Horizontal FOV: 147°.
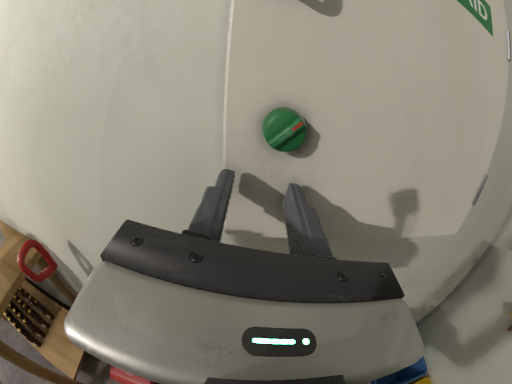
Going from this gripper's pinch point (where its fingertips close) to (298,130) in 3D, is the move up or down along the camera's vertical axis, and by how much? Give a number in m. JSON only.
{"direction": "up", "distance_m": 0.037}

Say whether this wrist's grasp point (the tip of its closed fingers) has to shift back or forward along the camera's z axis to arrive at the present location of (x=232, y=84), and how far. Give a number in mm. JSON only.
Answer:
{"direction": "back", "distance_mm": 26}

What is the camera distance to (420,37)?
3.53 inches

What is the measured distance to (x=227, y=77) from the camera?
0.406 feet

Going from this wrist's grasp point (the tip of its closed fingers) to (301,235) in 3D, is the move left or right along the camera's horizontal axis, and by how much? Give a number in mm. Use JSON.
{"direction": "right", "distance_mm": 21}

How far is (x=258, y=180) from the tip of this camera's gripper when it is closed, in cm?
1.4

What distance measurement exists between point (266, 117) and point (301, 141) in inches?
1.15

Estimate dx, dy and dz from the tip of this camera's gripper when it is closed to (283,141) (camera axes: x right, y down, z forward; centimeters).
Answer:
(1.5, -3.0, -2.6)

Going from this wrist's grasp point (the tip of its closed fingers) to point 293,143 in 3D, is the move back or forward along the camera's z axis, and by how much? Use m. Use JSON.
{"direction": "back", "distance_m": 0.022}

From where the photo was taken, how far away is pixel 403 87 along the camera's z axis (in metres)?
0.12

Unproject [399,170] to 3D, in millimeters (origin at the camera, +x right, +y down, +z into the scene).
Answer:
(136, -20, 155)

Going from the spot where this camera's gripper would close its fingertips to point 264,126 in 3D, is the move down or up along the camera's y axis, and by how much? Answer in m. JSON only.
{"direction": "up", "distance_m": 0.041}

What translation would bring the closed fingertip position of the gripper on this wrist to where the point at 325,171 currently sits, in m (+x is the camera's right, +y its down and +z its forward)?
(0.055, -0.014, 0.006)

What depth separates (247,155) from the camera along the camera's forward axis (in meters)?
0.15

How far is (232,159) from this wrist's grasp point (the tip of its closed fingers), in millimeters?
31

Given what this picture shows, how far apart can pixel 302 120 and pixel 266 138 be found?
2.7 centimetres

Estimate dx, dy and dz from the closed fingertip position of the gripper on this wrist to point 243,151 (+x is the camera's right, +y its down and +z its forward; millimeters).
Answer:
(-12, -28, -1)

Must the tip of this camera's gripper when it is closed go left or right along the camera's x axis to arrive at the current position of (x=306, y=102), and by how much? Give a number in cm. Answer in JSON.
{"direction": "right", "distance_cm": 3.4}

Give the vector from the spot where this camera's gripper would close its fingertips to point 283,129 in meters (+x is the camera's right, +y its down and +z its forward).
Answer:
(0.015, -0.038, -0.028)

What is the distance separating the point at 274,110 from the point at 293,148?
0.097ft
